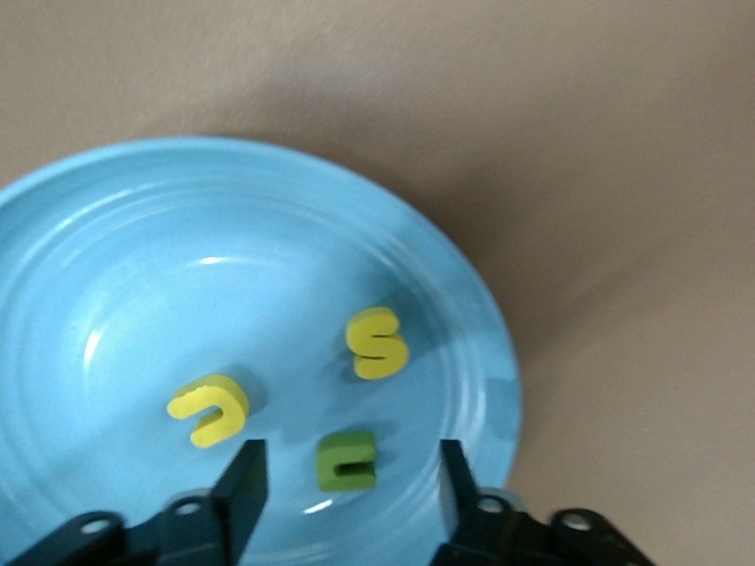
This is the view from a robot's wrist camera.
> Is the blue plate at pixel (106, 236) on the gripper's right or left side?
left
